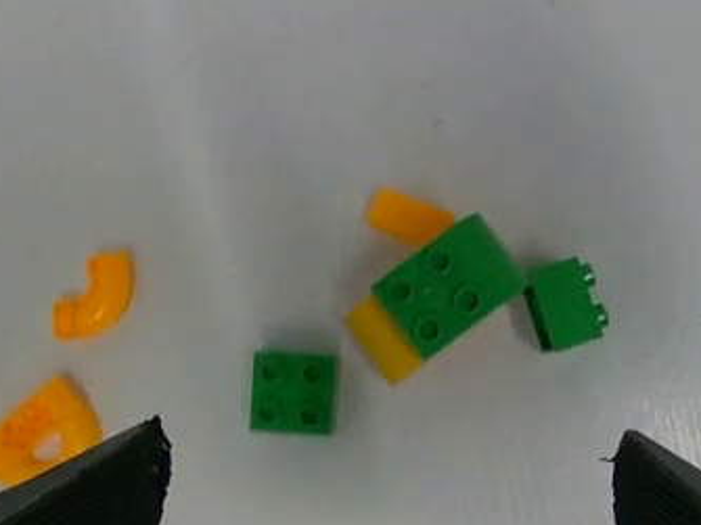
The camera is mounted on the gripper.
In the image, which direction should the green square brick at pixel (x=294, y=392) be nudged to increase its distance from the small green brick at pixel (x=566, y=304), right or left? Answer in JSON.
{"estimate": "left"}

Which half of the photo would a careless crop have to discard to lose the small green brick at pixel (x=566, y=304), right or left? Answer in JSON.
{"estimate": "right"}

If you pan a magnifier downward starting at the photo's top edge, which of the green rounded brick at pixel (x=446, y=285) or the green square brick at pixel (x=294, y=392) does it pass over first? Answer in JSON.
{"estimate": "the green rounded brick"}

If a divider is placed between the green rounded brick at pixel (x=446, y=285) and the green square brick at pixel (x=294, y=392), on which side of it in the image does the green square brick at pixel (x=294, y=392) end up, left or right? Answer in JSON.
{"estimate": "left"}

